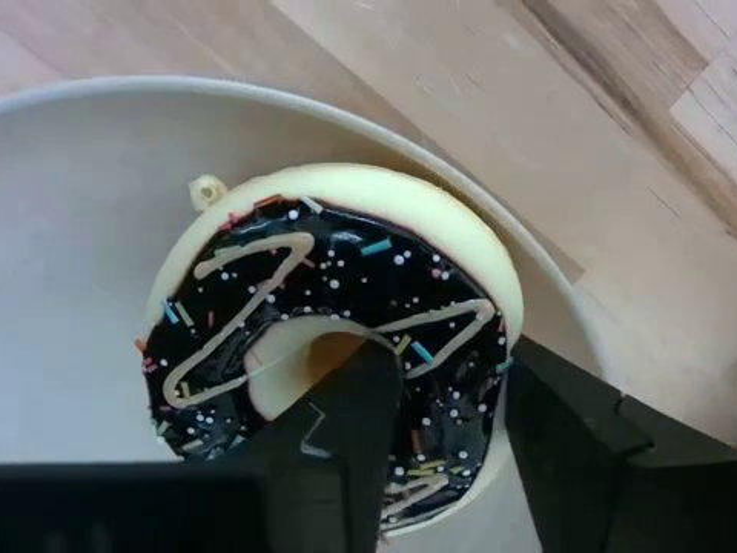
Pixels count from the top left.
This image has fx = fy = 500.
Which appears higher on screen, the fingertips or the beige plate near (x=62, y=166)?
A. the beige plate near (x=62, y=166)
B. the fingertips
A.
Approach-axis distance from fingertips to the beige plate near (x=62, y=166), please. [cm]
0.6 centimeters.
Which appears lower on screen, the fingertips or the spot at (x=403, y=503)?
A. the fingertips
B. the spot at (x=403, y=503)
B.
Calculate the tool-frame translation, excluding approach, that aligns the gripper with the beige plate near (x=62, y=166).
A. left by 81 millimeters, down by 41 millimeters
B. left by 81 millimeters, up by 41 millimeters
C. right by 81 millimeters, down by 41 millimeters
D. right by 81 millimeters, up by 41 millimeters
B.
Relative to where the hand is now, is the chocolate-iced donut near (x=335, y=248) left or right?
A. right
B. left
B.
